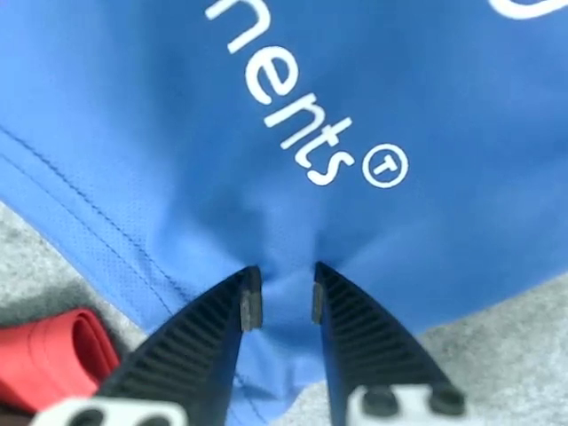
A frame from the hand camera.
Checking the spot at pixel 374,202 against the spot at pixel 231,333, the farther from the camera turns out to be the spot at pixel 374,202.
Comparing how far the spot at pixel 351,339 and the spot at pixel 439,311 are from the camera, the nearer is the spot at pixel 351,339.
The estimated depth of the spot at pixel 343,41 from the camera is 99 millimetres.
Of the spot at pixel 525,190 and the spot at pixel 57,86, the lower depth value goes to the spot at pixel 57,86.
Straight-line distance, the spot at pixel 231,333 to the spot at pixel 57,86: 73 millimetres.
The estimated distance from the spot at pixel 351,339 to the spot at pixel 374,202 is 45 millimetres.
